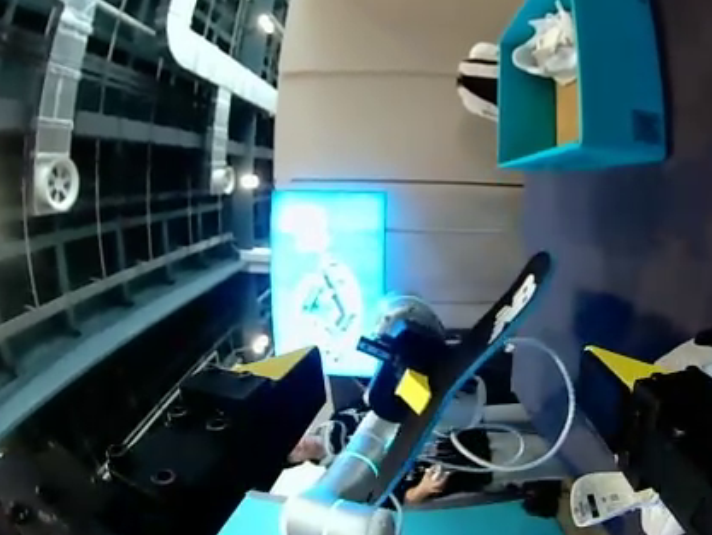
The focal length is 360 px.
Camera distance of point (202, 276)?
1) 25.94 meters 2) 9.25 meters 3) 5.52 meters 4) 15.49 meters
3

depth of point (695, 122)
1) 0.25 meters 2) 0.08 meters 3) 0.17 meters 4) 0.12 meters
1

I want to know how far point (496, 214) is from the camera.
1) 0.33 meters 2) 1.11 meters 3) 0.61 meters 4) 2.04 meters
4

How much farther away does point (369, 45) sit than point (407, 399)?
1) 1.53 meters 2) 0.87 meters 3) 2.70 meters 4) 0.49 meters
1

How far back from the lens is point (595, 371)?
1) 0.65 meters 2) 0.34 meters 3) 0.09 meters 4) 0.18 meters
3

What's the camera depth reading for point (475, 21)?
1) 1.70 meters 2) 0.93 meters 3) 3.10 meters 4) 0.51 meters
1

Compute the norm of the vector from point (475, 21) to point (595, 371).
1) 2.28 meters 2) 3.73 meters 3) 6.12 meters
1

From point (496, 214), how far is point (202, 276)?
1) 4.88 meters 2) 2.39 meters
1

